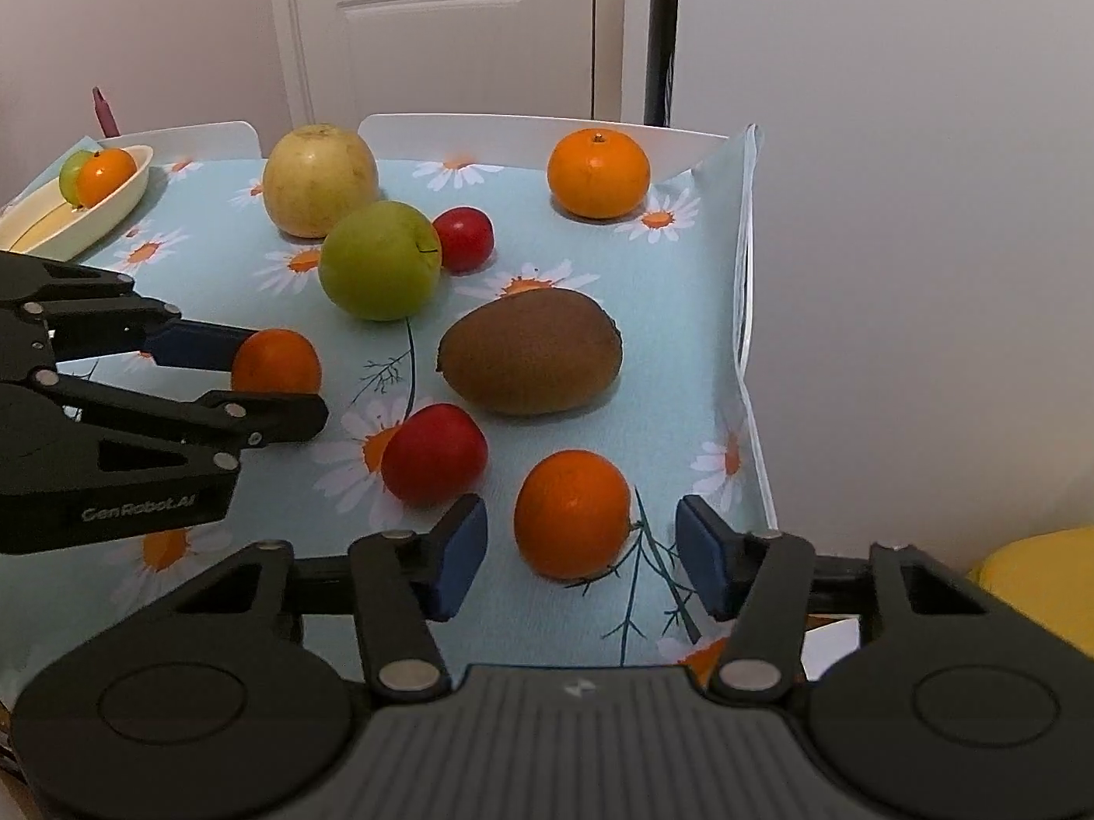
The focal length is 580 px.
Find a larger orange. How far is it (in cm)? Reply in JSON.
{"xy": [599, 172], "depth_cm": 30.7}
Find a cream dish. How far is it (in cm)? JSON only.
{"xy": [115, 207], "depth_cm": 33.2}
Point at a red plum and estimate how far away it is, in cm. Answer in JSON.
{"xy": [434, 452], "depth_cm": 17.7}
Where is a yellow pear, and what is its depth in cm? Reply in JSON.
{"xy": [321, 179], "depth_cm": 28.9}
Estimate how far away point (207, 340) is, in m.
0.189
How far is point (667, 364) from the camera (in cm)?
23.9
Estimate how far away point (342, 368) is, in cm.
23.7
